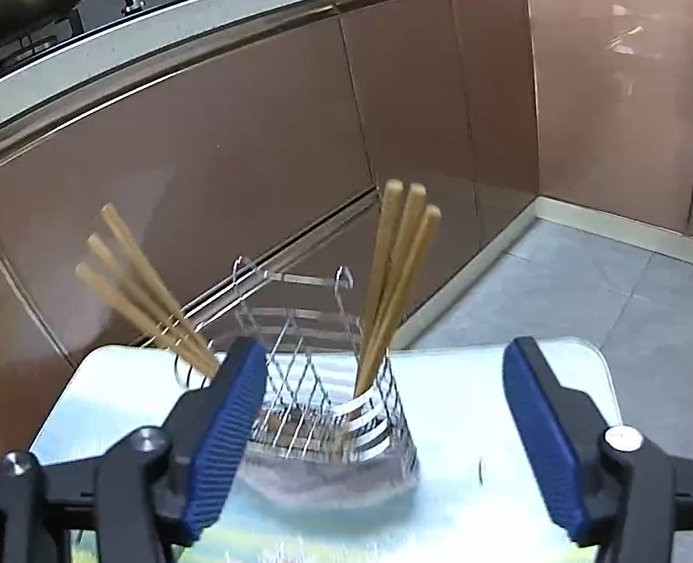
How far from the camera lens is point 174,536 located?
2.74 inches

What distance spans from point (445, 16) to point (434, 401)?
28.34 inches

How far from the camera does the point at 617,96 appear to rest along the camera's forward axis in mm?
926

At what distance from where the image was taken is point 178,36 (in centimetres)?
49.4

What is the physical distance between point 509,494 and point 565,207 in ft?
3.620

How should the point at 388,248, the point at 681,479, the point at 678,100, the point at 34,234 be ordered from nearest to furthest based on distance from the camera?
the point at 681,479, the point at 388,248, the point at 34,234, the point at 678,100

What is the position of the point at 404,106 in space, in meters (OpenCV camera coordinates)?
(0.100, -0.308, 0.803)

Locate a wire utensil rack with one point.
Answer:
(327,414)

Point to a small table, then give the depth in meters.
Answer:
[455, 550], 0.301 meters

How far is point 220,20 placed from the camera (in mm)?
521

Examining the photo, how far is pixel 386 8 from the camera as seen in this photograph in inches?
27.28

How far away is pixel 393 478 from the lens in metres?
0.318

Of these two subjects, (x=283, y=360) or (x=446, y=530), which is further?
(x=283, y=360)

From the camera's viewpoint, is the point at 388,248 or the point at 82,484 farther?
the point at 388,248

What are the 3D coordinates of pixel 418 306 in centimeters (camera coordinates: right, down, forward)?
(15.9, 5.5, 104.9)

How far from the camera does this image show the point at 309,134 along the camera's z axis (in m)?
0.689

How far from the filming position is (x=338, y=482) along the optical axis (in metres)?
0.308

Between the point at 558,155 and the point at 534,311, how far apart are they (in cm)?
43.2

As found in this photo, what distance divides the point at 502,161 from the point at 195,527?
1141 millimetres
